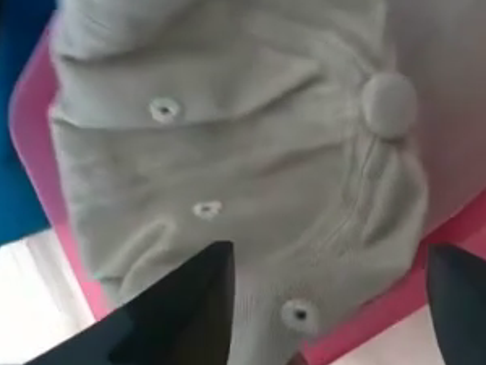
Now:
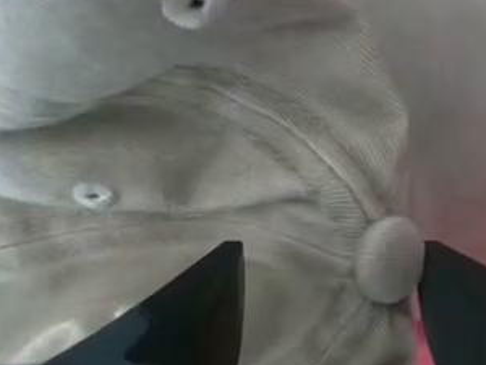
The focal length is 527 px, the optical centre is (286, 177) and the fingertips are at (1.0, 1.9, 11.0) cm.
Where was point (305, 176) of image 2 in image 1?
[316, 56]
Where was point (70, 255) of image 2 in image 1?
[149, 179]
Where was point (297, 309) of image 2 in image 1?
[331, 176]
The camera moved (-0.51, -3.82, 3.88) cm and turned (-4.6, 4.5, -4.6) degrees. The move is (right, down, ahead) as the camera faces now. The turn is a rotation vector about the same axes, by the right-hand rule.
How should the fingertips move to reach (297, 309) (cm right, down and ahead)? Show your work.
In image 1: (331, 176)
Lens distortion: small
Without the rotation = (331, 176) rotated by (4.6, -4.5, 4.6) degrees = (291, 136)
Disparity in y = 136 − 309 = -173 px
Pixels from centre = 136 − 177 = -41 px
Depth = (focal length × move down − pixels from centre × move ahead) / disparity = (527 × (-3.82) − (-41) × 3.88) / (-173) = (-2013.14 − (-159.08)) / (-173) = -1854.06 / (-173) = 10.7 cm
Right of the camera = (x − centre x) × depth / focal length = (297 − 286) × 10.7 / 527 = 0.2 cm
Down from the camera = (y − centre y) × depth / focal length = (309 − 177) × 10.7 / 527 = 2.7 cm
Offset = (right, down, depth) − fingertips = (0.2, 2.7, 10.7) − (1.0, 1.9, 11.0) = (-0.8, 0.8, -0.3) cm
Would closing now pinch that exact spot? yes
